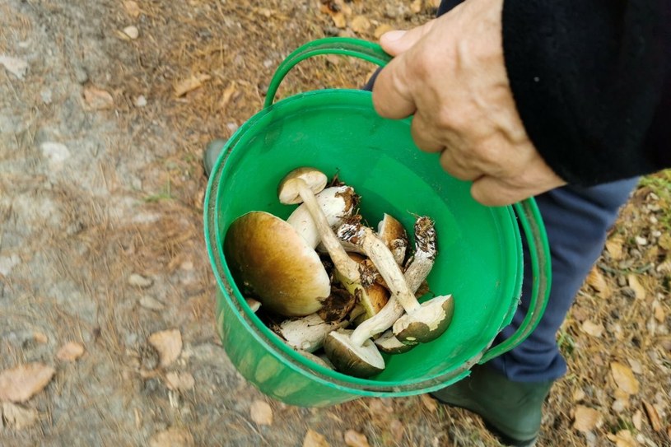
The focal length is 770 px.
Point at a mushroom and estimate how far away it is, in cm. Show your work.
Location: (403, 287)
Endpoints: (369, 228), (423, 342)
Size in the image = sqrt((423 - 369)^2 + (342 - 228)^2) = 126 px
Physical size ≈ 11.2 cm
Distance = focal length * physical size / size in the image = 770 * 11.2 / 126 = 68.4 cm
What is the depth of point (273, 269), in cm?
61.3
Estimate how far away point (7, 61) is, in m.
0.82
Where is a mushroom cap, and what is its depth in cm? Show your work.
Location: (276, 264)
Endpoints: (233, 221), (319, 308)
Size in the image = sqrt((319 - 233)^2 + (308 - 221)^2) = 122 px
Physical size ≈ 9.8 cm
Distance = focal length * physical size / size in the image = 770 * 9.8 / 122 = 61.9 cm
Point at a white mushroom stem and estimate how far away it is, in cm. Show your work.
Location: (410, 279)
Endpoints: (359, 345), (431, 221)
Size in the image = sqrt((431 - 359)^2 + (345 - 221)^2) = 143 px
Physical size ≈ 13.2 cm
Distance = focal length * physical size / size in the image = 770 * 13.2 / 143 = 71.1 cm
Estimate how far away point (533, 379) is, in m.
0.77
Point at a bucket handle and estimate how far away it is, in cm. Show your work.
Location: (520, 207)
Endpoints: (315, 42), (545, 306)
Size in the image = sqrt((545 - 315)^2 + (306 - 42)^2) = 350 px
Physical size ≈ 25.7 cm
Distance = focal length * physical size / size in the image = 770 * 25.7 / 350 = 56.5 cm
